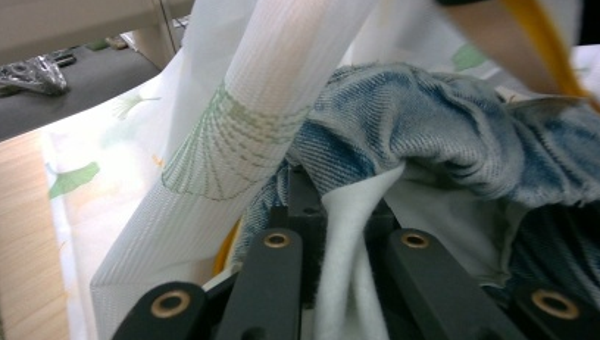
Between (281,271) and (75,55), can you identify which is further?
(75,55)

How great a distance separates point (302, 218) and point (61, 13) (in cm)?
149.0

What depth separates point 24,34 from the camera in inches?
43.47

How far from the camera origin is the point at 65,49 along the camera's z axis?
1204 mm

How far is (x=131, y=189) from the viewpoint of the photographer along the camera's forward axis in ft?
0.94

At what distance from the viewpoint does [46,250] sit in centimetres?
24.2

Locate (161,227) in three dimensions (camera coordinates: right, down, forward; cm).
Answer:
(-4.1, 1.7, 9.4)

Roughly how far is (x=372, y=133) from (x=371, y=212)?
0.03 m

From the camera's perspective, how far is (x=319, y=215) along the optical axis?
81 millimetres

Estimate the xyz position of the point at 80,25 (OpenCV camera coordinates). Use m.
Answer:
(-0.839, -0.551, 1.198)

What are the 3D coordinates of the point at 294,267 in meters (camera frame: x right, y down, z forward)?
(-0.001, 0.019, 0.064)

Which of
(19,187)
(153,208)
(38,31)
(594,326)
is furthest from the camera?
(38,31)

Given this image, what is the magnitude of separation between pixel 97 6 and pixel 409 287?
60.43 inches

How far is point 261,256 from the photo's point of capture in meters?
0.07

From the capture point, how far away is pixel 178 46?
1.48m

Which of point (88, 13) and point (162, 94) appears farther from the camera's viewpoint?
point (88, 13)

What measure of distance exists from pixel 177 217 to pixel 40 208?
0.849 ft

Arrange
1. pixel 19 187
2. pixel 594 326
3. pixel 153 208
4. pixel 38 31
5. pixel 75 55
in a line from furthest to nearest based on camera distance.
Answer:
pixel 75 55, pixel 38 31, pixel 19 187, pixel 153 208, pixel 594 326

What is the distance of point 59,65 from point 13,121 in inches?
18.64

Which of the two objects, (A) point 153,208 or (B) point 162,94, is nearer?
(A) point 153,208

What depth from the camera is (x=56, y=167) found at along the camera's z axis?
307 millimetres

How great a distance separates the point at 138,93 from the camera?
39.6cm
